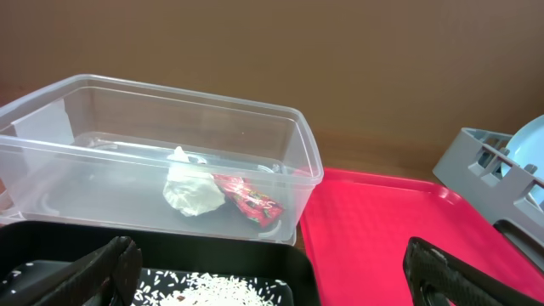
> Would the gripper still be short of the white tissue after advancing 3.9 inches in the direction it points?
yep
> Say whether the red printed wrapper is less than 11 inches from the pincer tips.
yep
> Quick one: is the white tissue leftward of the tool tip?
yep
